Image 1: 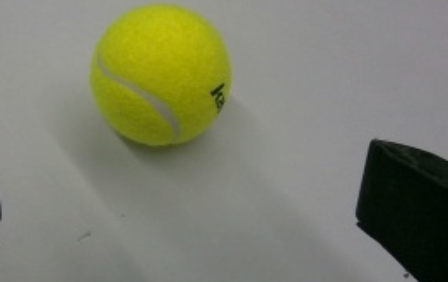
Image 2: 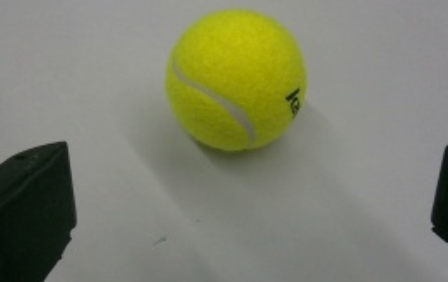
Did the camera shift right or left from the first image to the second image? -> left
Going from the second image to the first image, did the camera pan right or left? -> right
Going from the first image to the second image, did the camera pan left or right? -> left
